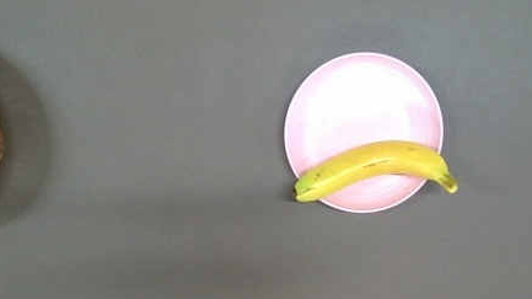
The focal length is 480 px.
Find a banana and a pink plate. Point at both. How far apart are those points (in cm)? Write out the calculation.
Banana: at (393, 156), depth ≈ 57.3 cm
Pink plate: at (360, 99), depth ≈ 60.2 cm
Difference in the image plane ≈ 8.5 cm
Depth difference = 60.2 - 57.3 = 2.9 cm
Straight-line distance = √(difference in the image plane² + depth difference²) = √(8.5² + 2.9²) = 9.0 cm
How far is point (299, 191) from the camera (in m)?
0.580
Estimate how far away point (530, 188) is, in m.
0.627
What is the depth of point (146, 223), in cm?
64.4
